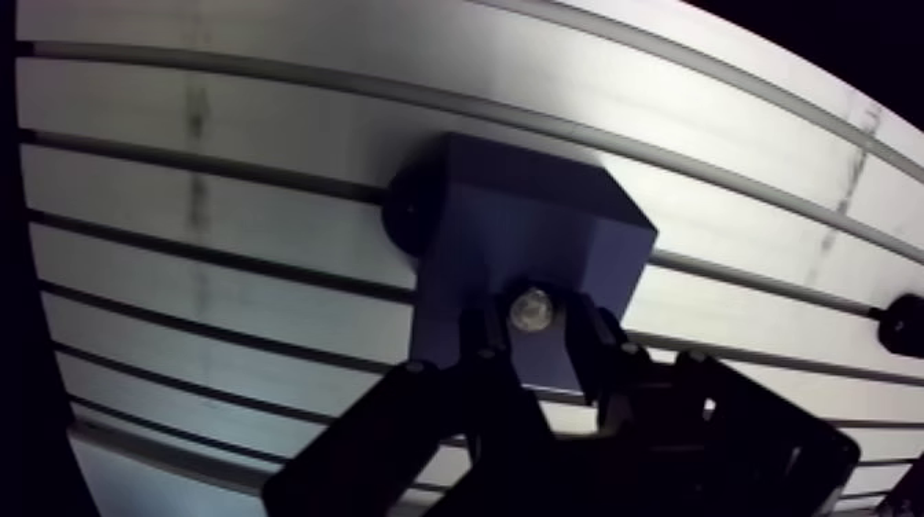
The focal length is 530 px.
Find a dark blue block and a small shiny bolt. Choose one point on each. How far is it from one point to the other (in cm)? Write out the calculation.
Dark blue block: at (541, 223), depth ≈ 16.8 cm
Small shiny bolt: at (531, 310), depth ≈ 17.9 cm
Gap across the image ≈ 2.9 cm
Depth gap = 17.9 − 16.8 = 1.1 cm
Distance = √(gap across the image² + depth gap²) = √(2.9² + 1.1²) = 3.1 cm
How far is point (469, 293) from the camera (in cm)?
18.0
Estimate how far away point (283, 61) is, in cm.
21.1
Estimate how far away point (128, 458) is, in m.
0.32
